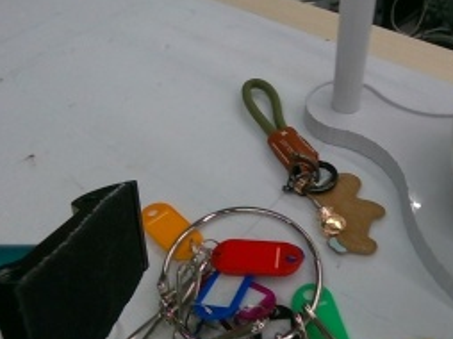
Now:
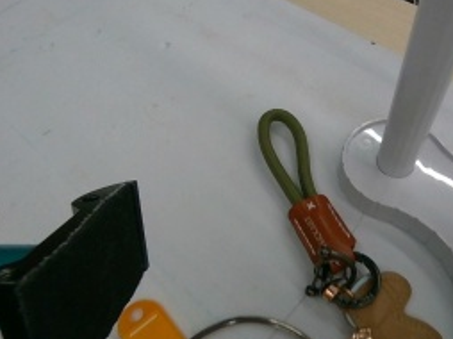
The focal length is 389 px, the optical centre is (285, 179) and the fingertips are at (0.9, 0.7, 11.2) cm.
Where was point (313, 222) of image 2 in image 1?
[286, 142]
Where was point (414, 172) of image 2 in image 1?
[360, 110]
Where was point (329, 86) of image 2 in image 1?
[294, 66]
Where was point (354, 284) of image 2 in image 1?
[318, 180]
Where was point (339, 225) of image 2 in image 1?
[306, 145]
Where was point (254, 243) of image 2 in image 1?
[240, 164]
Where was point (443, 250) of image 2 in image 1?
[382, 154]
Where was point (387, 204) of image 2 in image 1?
[341, 128]
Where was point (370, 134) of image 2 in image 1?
[325, 90]
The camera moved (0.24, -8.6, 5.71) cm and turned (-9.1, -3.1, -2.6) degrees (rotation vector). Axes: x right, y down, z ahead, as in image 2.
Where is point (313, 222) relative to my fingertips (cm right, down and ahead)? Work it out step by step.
Match in image 1: (286, 142)
Lens distortion: small
Corrected for the turn = (286, 142) rotated by (9.1, 3.1, 2.6) degrees = (311, 79)
Parallax in y = 79 - 222 = -143 px
Pixels from centre = 79 - 179 = -100 px
Depth = (focal length × move down - pixels from centre × move ahead) / parallax = (389 × (-8.6) - (-100) × 5.71) / (-143) = (-3345.4 - (-571)) / (-143) = -2774.4 / (-143) = 19.4 cm
Right of the camera = (x - centre x) × depth / focal length = (313 - 285) × 19.4 / 389 = 1.4 cm
Down from the camera = (y - centre y) × depth / focal length = (222 - 179) × 19.4 / 389 = 2.1 cm
From the fingertips = (right, down, depth) - fingertips = (1.4, 2.1, 19.4) - (0.9, 0.7, 11.2) = (0.5, 1.4, 8.2) cm
Is that point where the fingertips would close? no
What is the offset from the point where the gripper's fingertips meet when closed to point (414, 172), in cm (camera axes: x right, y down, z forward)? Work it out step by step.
Match in image 1: (360, 110)
Lens distortion: small
Corrected for the turn = (360, 110) rotated by (9.1, 3.1, 2.6) degrees = (390, 47)
Parallax in y = 47 - 172 = -125 px
Pixels from centre = 47 - 179 = -132 px
Depth = (focal length × move down - pixels from centre × move ahead) / parallax = (389 × (-8.6) - (-132) × 5.71) / (-125) = (-3345.4 - (-753.72)) / (-125) = -2591.68 / (-125) = 20.7 cm
Right of the camera = (x - centre x) × depth / focal length = (414 - 285) × 20.7 / 389 = 6.9 cm
Down from the camera = (y - centre y) × depth / focal length = (172 - 179) × 20.7 / 389 = -0.4 cm
From the fingertips = (right, down, depth) - fingertips = (6.9, -0.4, 20.7) - (0.9, 0.7, 11.2) = (6.0, -1.1, 9.5) cm
Is that point where the fingertips would close? no
